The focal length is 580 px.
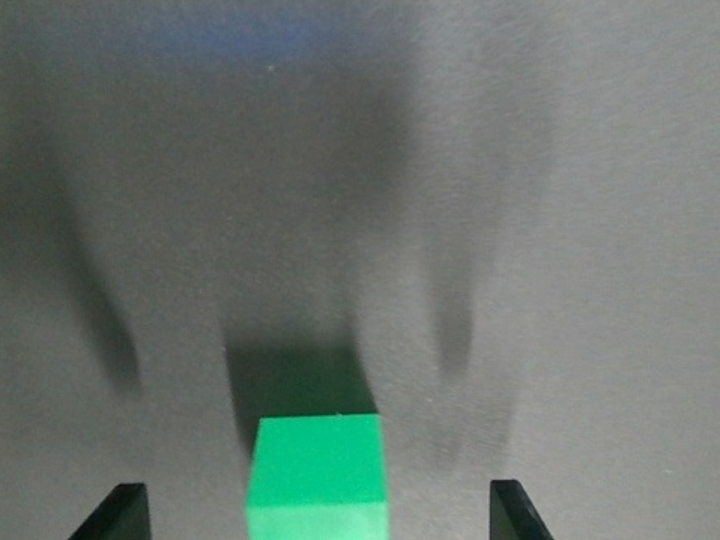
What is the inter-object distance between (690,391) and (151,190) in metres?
0.157

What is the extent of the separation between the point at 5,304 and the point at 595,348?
15.6 centimetres

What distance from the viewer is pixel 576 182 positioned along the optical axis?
140mm

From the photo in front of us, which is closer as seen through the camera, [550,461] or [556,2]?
[556,2]

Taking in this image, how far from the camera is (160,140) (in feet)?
0.435

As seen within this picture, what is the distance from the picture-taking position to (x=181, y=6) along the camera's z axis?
0.400 ft

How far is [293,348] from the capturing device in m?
0.156

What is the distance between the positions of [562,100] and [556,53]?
1.0cm

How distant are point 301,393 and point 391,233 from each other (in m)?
0.053

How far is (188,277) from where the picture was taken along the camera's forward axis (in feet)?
0.479

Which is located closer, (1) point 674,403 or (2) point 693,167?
(2) point 693,167

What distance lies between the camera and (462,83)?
0.130 metres

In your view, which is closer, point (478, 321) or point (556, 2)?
point (556, 2)

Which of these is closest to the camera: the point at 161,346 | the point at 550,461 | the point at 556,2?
the point at 556,2

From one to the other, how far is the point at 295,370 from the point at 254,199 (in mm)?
49

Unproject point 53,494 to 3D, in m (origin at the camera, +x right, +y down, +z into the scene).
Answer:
(-0.093, 0.068, 0.173)

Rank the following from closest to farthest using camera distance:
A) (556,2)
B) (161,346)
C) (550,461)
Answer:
1. (556,2)
2. (161,346)
3. (550,461)

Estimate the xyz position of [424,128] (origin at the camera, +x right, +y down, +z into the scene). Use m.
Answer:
(0.015, -0.032, 0.134)

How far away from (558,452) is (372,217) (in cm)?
9.4

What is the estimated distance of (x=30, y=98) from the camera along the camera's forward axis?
0.419 ft

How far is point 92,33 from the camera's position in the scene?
4.85 inches

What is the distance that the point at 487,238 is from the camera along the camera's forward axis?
0.145 m

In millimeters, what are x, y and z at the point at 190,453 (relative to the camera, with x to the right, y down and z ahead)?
(-50, 54, 168)
